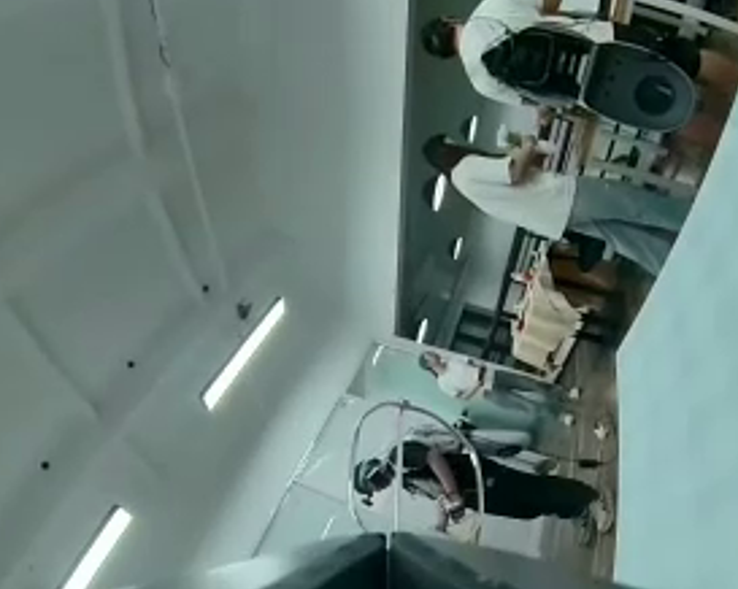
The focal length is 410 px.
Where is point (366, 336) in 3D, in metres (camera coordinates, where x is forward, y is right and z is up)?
(4.904, -0.035, -0.502)

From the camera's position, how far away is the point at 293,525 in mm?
3229

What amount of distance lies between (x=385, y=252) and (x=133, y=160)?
247.4 cm

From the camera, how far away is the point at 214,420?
3933 mm

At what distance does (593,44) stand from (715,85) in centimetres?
54.5

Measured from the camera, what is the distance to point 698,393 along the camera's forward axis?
0.39m

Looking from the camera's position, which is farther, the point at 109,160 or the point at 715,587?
the point at 109,160

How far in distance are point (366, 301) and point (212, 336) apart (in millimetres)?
1803

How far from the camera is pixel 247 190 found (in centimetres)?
407.5

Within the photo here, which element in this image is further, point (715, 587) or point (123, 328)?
point (123, 328)

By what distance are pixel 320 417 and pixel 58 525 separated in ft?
8.41

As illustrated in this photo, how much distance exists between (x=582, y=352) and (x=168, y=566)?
4198 millimetres

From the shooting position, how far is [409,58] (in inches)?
121.56

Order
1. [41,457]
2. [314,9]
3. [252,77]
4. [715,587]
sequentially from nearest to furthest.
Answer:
[715,587] < [41,457] < [314,9] < [252,77]

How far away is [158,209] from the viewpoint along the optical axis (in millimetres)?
3132

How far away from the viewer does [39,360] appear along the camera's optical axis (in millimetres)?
2427

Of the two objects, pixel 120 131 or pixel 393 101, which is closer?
pixel 120 131

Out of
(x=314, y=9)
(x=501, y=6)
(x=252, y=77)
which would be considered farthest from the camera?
(x=252, y=77)

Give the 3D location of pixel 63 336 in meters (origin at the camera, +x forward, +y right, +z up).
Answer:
(2.591, -2.216, -0.255)

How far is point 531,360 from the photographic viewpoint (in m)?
3.00

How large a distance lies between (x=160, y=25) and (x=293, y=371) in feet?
11.45

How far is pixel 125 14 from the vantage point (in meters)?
2.37

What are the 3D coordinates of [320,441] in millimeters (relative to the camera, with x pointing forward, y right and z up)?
(3838, -488, -1439)
